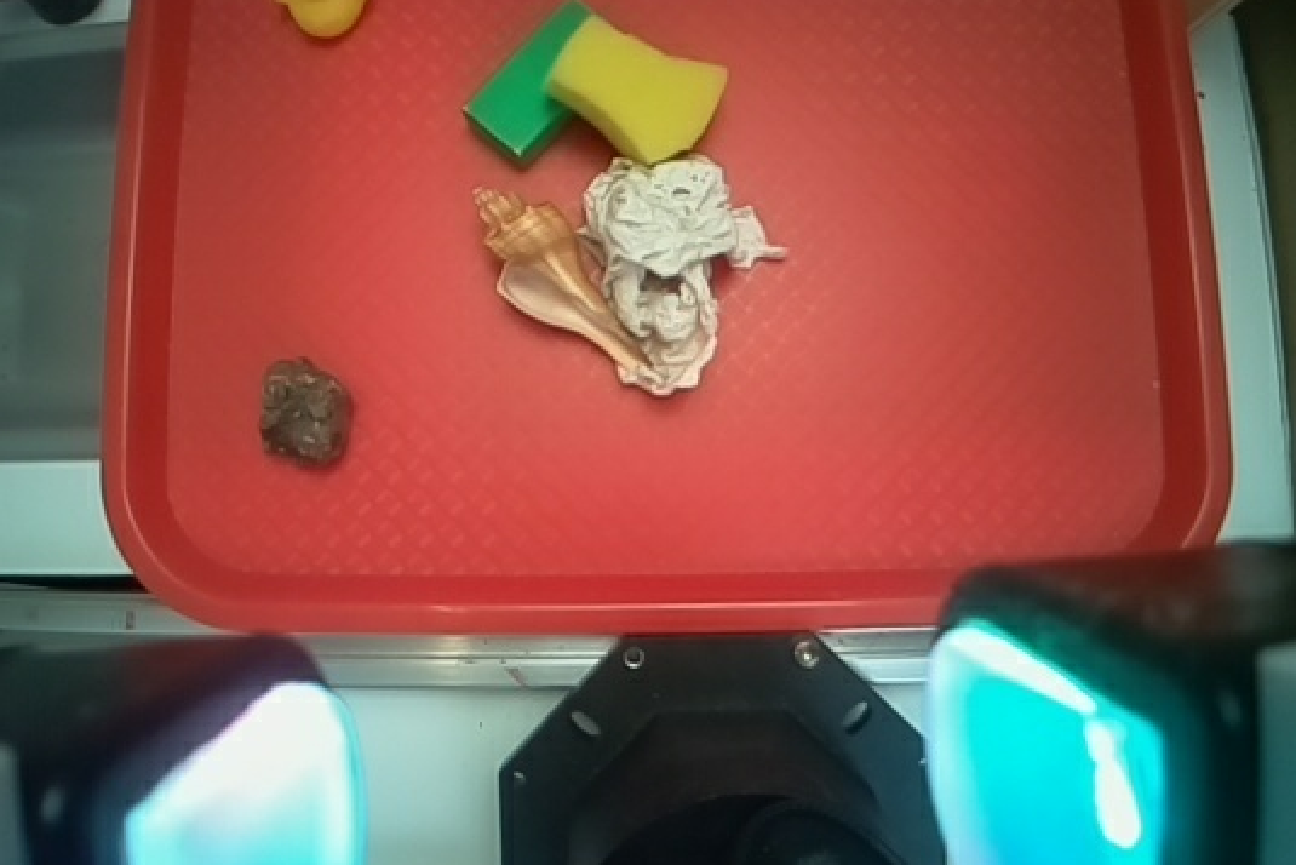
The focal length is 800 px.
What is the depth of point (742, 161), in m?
0.30
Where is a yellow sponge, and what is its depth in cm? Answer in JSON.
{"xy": [635, 86], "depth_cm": 27.3}
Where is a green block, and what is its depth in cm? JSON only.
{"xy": [517, 86], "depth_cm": 29.1}
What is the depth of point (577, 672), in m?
0.28
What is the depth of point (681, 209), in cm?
26.7
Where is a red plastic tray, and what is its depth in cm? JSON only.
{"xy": [933, 466], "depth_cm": 28.9}
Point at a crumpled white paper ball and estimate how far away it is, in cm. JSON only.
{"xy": [674, 233], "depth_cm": 26.3}
